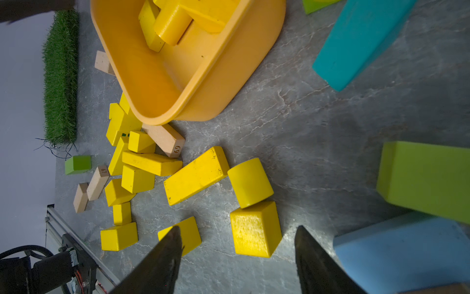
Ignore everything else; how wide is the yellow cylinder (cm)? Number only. 2.8
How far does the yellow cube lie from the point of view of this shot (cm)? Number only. 12.1
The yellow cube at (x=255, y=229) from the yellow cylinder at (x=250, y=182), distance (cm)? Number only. 3.2
